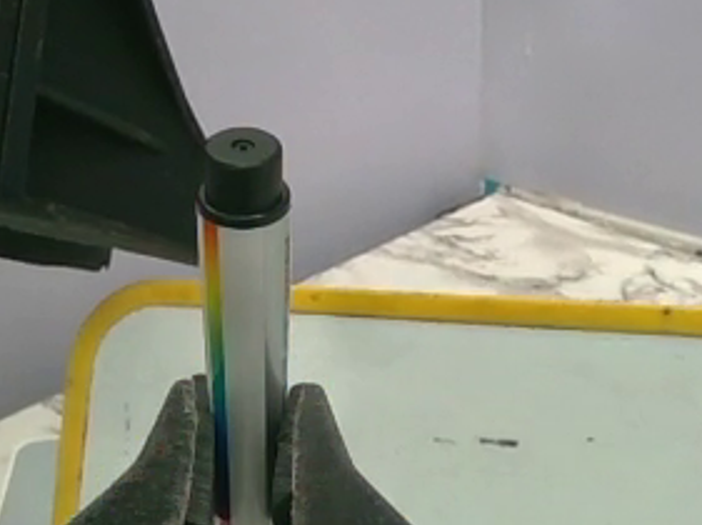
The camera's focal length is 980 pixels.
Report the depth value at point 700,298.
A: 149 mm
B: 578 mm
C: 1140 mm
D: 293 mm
B
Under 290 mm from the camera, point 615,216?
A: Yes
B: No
B
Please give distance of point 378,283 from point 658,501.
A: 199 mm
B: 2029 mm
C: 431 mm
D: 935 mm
C
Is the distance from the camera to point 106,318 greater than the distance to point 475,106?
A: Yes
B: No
B
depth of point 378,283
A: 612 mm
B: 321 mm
A
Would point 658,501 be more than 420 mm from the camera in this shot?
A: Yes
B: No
B
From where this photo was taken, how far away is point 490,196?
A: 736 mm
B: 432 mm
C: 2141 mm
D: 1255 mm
A
